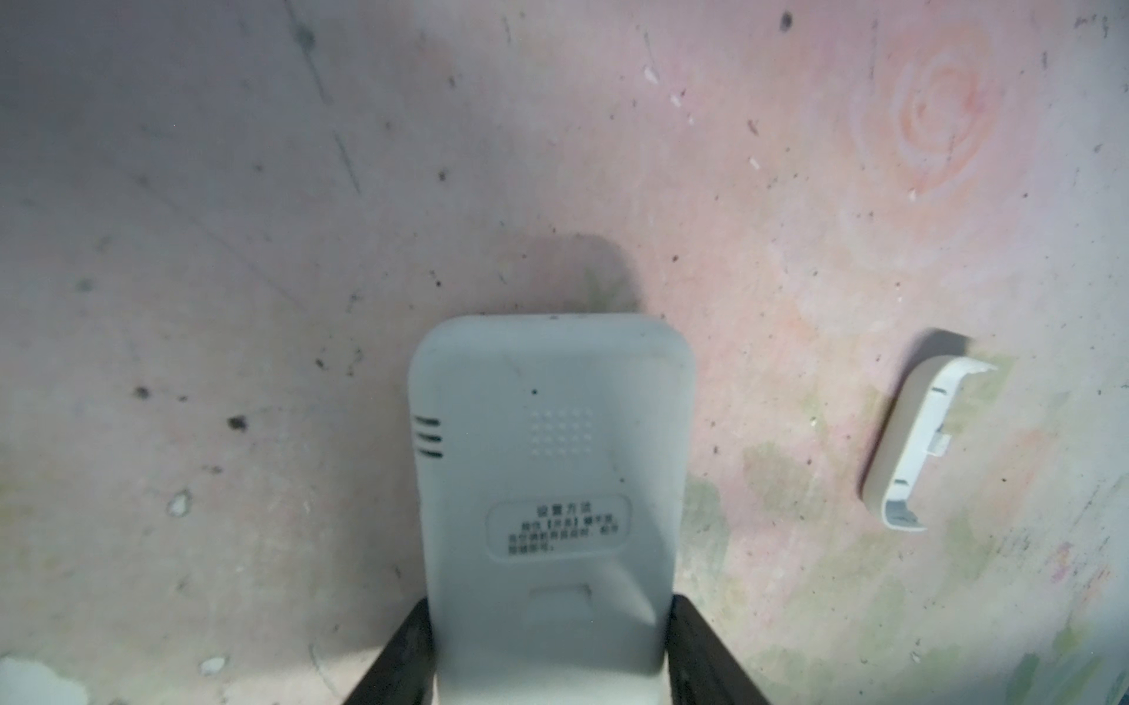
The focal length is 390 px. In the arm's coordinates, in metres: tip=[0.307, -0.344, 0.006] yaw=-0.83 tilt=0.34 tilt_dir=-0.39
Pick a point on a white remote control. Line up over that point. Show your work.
White remote control: pixel (550, 465)
Spot straight below the gripper: (546, 614)
Gap right in the image ≈ -0.003 m
Gap up in the image ≈ 0.043 m
Image right, in the arm's axes = (cos(yaw), sin(yaw)) = (cos(-0.83), sin(-0.83)) = (0.675, -0.738)
Image up, in the arm's axes = (-sin(yaw), cos(yaw)) = (0.738, 0.675)
Move = gap right × image right + gap up × image up = -0.003 × (0.675, -0.738) + 0.043 × (0.738, 0.675) = (0.030, 0.031) m
New position = tip + move = (0.307, -0.344) + (0.030, 0.031) = (0.337, -0.313) m
Length of the move = √(0.030² + 0.031²) = 0.043 m
Already lined up (within 0.02 m)? 0.043 ≥ 0.02, so no
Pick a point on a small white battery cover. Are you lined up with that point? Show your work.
Small white battery cover: pixel (922, 439)
Spot straight below the gripper: (546, 614)
Gap right in the image ≈ 0.134 m
Gap up in the image ≈ 0.020 m
Image right, in the arm's axes = (cos(yaw), sin(yaw)) = (cos(-0.83), sin(-0.83)) = (0.675, -0.738)
Image up, in the arm's axes = (-sin(yaw), cos(yaw)) = (0.738, 0.675)
Move = gap right × image right + gap up × image up = 0.134 × (0.675, -0.738) + 0.020 × (0.738, 0.675) = (0.105, -0.085) m
New position = tip + move = (0.307, -0.344) + (0.105, -0.085) = (0.412, -0.429) m
Length of the move = √(0.105² + (-0.085)²) = 0.135 m
Lined up (within 0.02 m)? 0.135 ≥ 0.02, so no
